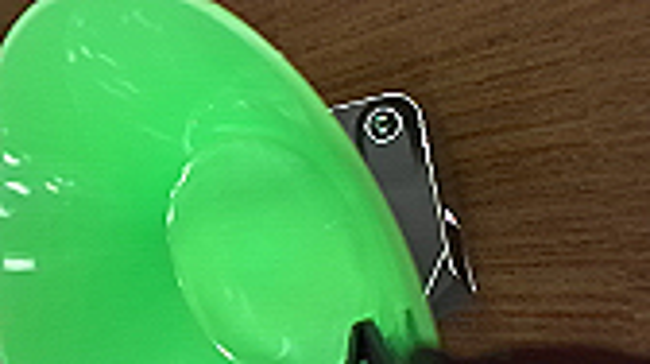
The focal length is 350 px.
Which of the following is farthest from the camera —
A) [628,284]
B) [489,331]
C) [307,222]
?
[489,331]

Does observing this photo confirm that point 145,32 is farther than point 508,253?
No

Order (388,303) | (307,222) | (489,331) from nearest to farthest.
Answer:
(388,303), (307,222), (489,331)

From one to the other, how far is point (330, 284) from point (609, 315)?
75.7cm

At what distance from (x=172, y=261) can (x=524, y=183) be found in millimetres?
717

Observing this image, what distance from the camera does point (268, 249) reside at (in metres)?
0.18

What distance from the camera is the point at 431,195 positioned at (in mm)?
557

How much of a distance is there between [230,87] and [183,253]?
99mm

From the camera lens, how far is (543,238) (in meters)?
0.70

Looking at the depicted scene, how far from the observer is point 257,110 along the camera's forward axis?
0.16 metres

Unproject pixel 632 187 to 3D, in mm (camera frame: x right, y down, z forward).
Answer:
(570, 11, 645)

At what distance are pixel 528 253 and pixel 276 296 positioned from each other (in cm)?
69.5

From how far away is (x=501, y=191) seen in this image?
73.0 centimetres

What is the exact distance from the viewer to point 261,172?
176 mm

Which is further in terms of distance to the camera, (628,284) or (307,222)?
(628,284)

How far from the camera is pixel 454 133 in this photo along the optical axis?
771mm

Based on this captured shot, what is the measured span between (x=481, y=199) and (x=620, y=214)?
240 mm

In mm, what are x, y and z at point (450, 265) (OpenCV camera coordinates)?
(193, 127, 532)

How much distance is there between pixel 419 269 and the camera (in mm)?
528

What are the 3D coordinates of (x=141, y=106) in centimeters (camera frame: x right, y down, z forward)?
(-8.8, -3.6, 16.8)

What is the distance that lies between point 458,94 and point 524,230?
12.45 inches

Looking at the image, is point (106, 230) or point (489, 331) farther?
point (489, 331)

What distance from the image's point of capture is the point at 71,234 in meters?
0.18
